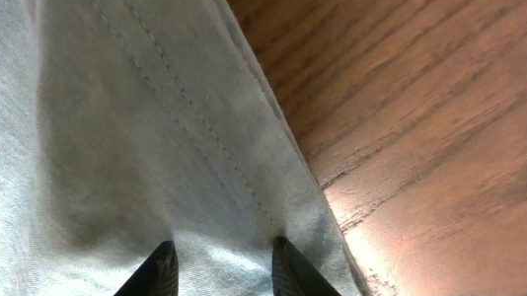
[request] What is the forward (approach-axis) distance from the jaw tips to the thin fabric @ (104, 145)? Use a full sentence.
[reply] The forward offset of the thin fabric @ (104, 145) from the gripper's fingertips along the tool axis is 1.0 cm.
[request] The thin fabric @ (104, 145) right of the gripper? Answer yes or no.
[reply] No
